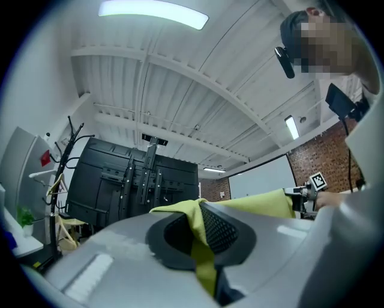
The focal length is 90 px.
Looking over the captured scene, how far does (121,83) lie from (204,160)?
3.570 metres

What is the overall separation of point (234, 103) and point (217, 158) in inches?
96.77

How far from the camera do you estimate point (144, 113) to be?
5.806 ft

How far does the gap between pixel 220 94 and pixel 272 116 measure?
1555 mm

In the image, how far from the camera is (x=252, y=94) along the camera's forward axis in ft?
4.404

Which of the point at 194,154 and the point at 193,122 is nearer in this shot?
the point at 193,122

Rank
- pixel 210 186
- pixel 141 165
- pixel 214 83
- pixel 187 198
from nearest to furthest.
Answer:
pixel 141 165 → pixel 187 198 → pixel 214 83 → pixel 210 186

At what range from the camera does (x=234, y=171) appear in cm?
406.8

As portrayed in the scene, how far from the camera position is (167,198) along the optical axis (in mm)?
726

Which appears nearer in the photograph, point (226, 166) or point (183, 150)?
point (183, 150)

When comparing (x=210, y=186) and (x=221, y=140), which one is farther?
(x=210, y=186)

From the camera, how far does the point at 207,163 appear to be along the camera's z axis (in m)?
4.021

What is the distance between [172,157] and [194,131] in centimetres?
169.4

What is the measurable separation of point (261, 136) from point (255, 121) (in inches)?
41.72

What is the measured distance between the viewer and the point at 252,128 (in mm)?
2123

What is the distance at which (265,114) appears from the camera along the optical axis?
1.715 metres

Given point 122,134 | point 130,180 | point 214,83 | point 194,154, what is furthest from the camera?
point 194,154

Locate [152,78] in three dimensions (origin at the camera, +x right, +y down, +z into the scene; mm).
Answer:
(-682, -1285, 1163)

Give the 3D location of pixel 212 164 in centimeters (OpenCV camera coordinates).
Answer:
(86.0, 39.6, 405.4)

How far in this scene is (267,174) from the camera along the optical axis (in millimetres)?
1140

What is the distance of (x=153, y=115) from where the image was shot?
1.850 meters

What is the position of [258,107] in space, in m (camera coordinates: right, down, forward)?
(1.396, -1.022, 1.593)

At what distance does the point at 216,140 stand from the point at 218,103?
119.5cm
